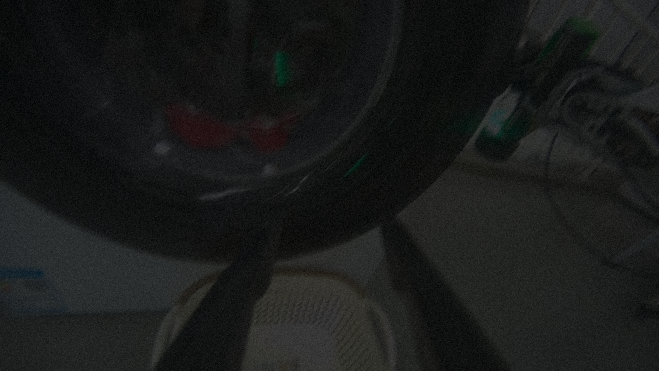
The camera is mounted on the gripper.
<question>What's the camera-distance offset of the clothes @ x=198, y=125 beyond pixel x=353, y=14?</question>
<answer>Approx. 5.4 cm</answer>
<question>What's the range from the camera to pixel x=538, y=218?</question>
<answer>Approx. 123.9 cm</answer>
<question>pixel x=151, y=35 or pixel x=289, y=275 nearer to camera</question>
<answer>Pixel x=151, y=35</answer>
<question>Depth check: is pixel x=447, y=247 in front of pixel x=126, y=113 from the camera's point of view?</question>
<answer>No</answer>
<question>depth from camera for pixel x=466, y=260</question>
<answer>Approx. 81.7 cm</answer>
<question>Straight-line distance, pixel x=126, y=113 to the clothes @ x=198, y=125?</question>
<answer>Approx. 7.4 cm</answer>
